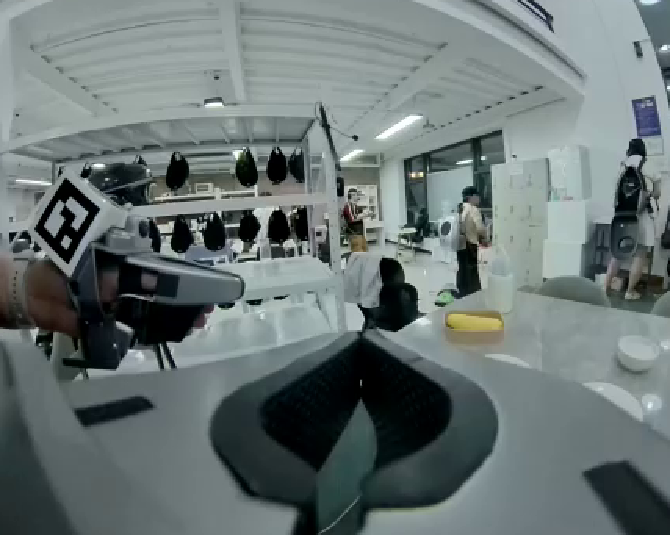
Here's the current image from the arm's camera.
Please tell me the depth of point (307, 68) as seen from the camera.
196.8 cm or so.
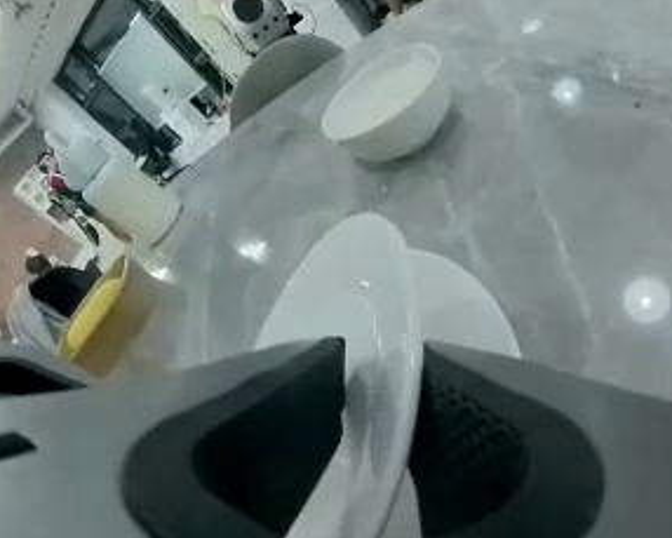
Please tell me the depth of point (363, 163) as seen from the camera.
27.5 cm or so.
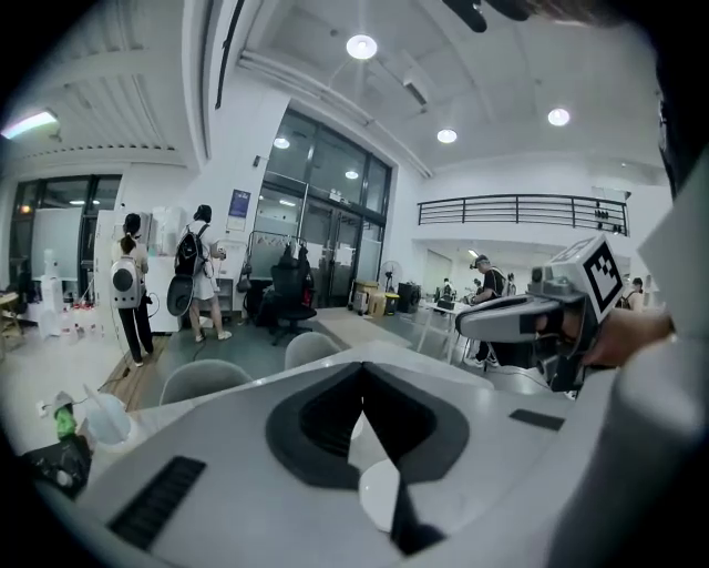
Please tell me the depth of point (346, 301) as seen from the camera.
421.0 cm or so.
